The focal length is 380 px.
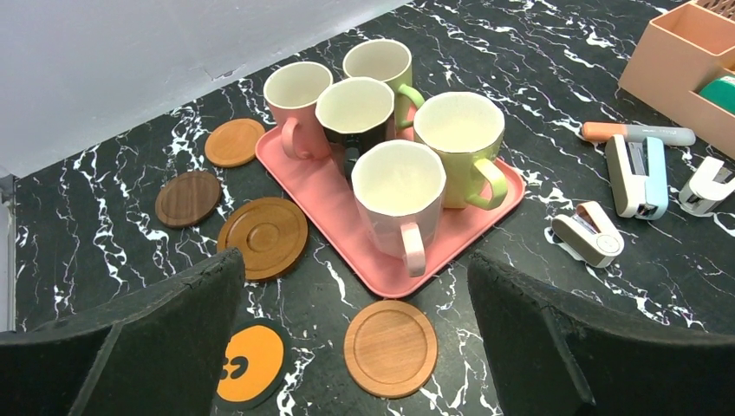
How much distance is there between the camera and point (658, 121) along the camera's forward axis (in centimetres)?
46.4

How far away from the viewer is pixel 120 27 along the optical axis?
51.7cm

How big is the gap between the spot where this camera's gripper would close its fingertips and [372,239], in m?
0.22

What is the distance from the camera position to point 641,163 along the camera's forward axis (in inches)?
15.94

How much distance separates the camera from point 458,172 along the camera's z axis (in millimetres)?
352

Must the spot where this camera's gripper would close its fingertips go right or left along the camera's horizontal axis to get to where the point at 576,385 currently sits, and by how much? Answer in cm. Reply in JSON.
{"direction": "right", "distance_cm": 4.6}

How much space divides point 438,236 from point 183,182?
0.35m

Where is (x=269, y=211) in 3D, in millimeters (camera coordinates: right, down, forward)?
(-112, 0, 459)

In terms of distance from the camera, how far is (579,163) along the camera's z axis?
1.460ft

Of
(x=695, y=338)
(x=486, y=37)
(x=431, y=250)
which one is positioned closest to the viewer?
(x=695, y=338)

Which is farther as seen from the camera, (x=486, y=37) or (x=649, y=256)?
(x=486, y=37)

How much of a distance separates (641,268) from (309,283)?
0.34 m

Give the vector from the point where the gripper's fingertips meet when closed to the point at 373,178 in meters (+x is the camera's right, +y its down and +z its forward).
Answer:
(0.013, -0.048, 0.188)

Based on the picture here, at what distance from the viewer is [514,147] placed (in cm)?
47.1

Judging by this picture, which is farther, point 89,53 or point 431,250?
point 89,53

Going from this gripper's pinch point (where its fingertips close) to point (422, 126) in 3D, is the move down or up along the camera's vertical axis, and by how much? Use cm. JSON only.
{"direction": "up", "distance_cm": 9.9}

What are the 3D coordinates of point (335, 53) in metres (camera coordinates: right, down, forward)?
(-0.042, -0.268, 0.633)

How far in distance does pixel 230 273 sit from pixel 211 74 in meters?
0.59

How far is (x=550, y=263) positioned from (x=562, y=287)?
1.06 inches

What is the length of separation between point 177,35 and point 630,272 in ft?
2.18

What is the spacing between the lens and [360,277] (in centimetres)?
39.0

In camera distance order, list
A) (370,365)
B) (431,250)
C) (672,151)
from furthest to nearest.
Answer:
(672,151) → (431,250) → (370,365)

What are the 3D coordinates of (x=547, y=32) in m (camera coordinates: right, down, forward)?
(0.295, -0.283, 0.586)

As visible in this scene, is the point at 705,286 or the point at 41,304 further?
the point at 41,304

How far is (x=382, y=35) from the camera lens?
25.22 inches

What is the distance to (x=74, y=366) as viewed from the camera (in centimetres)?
6.1

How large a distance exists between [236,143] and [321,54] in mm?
227
